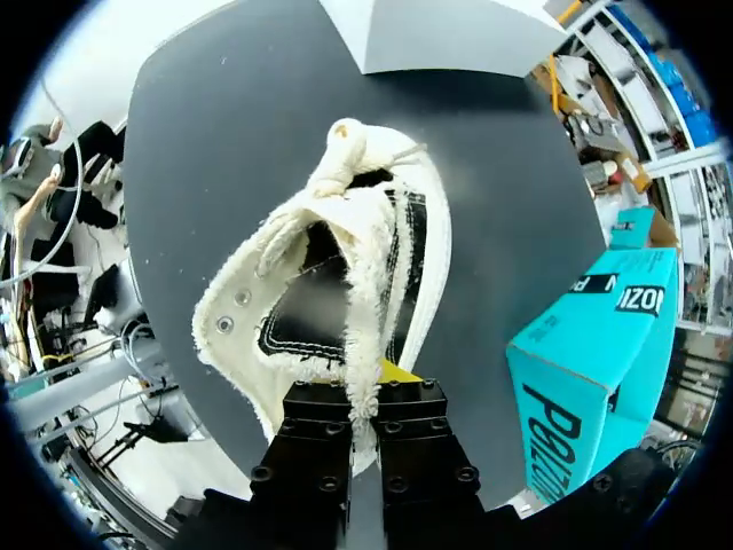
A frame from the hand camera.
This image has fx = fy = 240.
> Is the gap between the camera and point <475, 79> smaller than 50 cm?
yes
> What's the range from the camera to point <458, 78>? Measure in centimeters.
approx. 23.4 cm
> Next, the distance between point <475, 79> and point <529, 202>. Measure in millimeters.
approx. 192 mm
